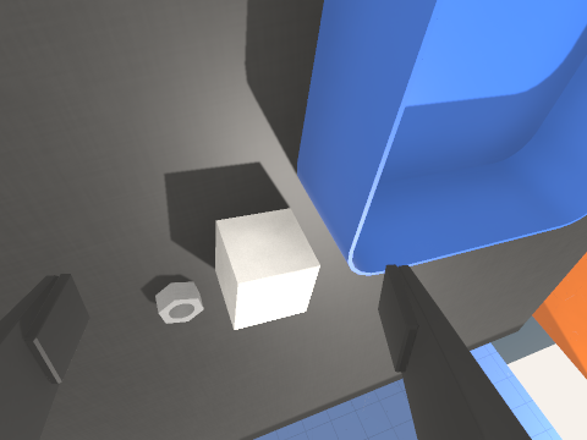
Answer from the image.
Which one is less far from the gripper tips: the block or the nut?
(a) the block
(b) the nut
a
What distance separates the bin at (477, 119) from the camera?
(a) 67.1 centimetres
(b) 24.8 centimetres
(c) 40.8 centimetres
b
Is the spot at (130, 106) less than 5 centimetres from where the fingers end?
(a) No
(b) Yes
a
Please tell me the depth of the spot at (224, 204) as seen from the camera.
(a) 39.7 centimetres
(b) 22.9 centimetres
b
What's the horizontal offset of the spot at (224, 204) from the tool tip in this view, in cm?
Left 1.7 centimetres
